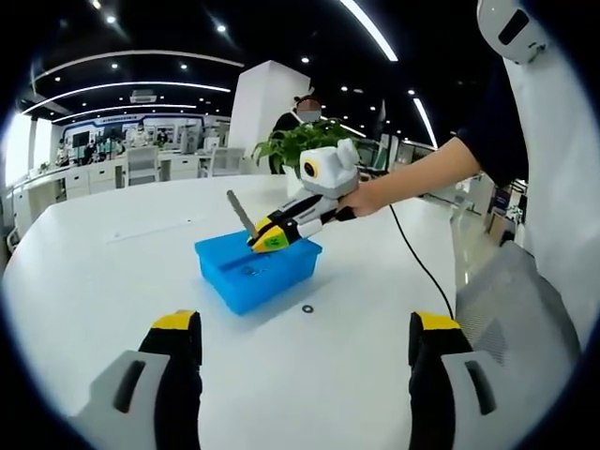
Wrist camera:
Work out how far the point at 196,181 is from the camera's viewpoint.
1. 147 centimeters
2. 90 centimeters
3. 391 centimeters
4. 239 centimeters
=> 2. 90 centimeters
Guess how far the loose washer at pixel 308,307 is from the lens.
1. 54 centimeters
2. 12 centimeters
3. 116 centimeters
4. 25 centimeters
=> 4. 25 centimeters
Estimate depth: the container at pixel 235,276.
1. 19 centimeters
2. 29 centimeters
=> 2. 29 centimeters
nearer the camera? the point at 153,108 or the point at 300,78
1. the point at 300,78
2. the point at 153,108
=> 1. the point at 300,78
